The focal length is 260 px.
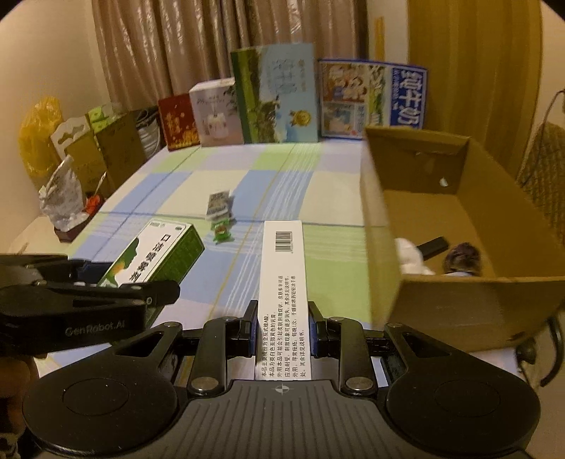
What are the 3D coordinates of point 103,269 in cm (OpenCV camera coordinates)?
(-14.9, 2.1, 18.5)

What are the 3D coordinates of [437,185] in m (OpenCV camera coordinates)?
(0.305, -0.115, 0.445)

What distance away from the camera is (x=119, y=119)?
112.5cm

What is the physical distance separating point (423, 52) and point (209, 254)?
75.3 cm

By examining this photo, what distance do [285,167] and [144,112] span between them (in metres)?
1.368

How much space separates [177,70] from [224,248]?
1.550 m

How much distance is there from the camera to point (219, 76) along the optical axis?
136.8cm

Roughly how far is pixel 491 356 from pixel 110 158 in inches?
60.01

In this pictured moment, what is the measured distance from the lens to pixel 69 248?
452 mm

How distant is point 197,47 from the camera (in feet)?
4.055

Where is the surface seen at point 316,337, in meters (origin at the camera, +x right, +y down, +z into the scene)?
(0.014, 0.037, 0.100)

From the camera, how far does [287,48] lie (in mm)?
494

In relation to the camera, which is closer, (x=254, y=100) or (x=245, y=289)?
(x=245, y=289)

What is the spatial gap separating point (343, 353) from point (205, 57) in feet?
5.669

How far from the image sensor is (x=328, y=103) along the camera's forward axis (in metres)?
0.618

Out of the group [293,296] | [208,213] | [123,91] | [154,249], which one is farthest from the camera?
[123,91]

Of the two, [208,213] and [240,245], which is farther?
[208,213]

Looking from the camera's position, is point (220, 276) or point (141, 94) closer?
point (220, 276)

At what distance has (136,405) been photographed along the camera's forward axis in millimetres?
44

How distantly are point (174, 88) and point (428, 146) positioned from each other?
163.0 centimetres

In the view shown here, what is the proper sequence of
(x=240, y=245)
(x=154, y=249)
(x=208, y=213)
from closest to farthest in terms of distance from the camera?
(x=154, y=249) < (x=240, y=245) < (x=208, y=213)

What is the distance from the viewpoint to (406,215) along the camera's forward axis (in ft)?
1.378

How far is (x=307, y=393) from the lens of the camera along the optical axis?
55 mm
